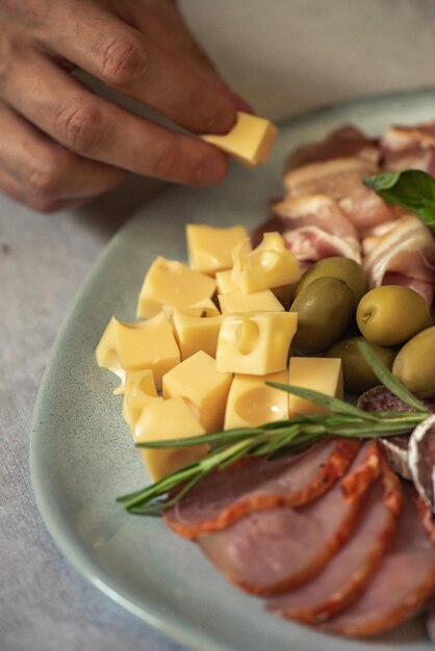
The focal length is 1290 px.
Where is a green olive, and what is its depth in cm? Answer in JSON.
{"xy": [391, 314], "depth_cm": 41.4}
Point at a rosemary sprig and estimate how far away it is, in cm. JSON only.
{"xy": [279, 439], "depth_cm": 37.9}
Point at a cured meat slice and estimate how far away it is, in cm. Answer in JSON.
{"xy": [260, 487], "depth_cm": 37.6}
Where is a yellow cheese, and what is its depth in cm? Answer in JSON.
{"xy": [164, 430], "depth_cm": 38.9}
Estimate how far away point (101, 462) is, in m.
0.406
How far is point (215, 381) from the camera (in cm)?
40.6
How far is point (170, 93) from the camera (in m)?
0.473
